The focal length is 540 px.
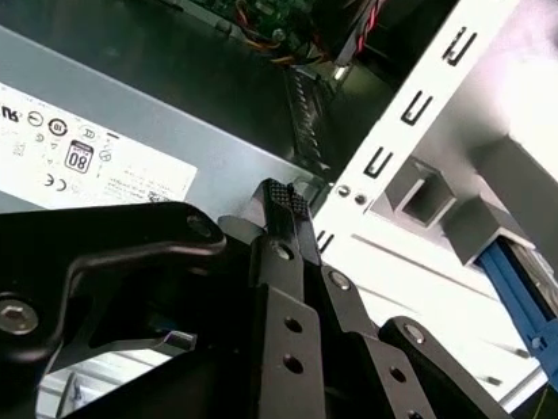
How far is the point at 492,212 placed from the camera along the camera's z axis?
0.38m

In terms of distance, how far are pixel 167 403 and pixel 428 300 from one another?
403mm

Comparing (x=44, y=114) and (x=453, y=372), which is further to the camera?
(x=44, y=114)

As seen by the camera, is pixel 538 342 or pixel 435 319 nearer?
pixel 538 342

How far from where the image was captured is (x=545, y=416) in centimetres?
173.9

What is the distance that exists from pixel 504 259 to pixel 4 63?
310 millimetres

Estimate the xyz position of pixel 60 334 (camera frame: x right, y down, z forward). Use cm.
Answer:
(-3.0, 1.7, 7.1)

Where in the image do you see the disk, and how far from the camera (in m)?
[542, 338], 0.298 m

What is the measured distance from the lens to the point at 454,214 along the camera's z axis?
1.324ft

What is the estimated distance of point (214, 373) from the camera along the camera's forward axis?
84 mm

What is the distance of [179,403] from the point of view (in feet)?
0.25

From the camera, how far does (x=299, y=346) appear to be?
8.8cm

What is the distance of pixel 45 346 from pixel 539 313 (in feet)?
1.00

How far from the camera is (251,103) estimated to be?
239 millimetres

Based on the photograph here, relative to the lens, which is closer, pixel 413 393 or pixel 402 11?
pixel 413 393

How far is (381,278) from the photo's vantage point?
0.43 m

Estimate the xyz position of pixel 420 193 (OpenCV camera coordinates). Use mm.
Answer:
(96, -11, 373)

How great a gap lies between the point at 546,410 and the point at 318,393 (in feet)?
6.39
